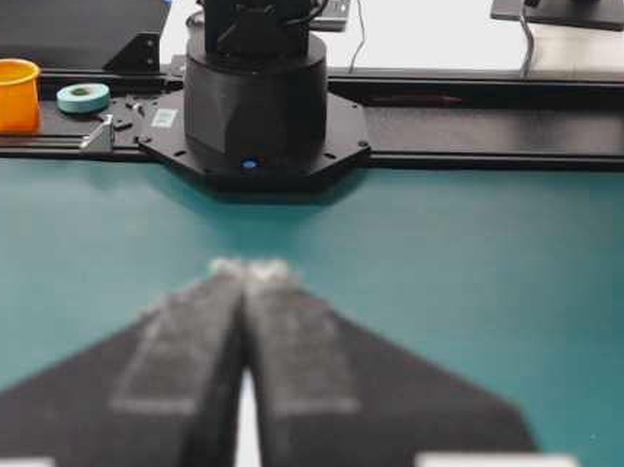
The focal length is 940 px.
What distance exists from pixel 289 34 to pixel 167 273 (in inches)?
7.87

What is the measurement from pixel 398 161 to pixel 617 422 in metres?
0.34

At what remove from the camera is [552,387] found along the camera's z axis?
0.59m

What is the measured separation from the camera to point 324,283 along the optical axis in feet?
2.21

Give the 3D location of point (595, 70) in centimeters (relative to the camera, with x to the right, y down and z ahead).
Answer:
(29.7, -17.1, 101.3)

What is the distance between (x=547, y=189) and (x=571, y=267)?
0.12 metres

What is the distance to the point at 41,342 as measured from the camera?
0.60m

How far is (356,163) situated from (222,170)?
12.1cm

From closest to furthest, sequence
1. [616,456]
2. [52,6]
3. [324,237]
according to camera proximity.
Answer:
[616,456]
[324,237]
[52,6]

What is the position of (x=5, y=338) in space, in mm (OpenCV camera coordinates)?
(-200, 68, 603)

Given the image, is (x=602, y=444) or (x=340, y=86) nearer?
(x=602, y=444)

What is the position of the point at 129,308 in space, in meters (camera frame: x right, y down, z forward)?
(-0.124, 0.051, 0.637)

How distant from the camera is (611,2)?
1.21m

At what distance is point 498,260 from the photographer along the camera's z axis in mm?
711

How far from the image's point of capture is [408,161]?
831 mm

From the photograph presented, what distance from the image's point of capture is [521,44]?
1.10 m

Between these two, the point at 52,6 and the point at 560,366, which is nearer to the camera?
the point at 560,366

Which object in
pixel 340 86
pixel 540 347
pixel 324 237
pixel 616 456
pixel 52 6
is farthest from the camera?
pixel 52 6

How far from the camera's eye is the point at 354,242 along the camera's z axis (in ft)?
2.37

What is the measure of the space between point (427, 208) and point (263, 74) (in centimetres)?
17.4

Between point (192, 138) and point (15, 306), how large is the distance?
0.770 ft

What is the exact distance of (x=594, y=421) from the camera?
564mm

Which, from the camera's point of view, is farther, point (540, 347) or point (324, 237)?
point (324, 237)
